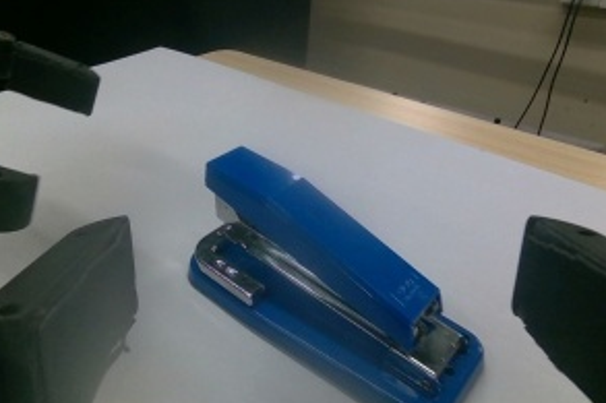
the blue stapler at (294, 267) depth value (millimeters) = 190
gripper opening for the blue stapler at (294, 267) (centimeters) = 5.9
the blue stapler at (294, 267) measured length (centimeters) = 12.7
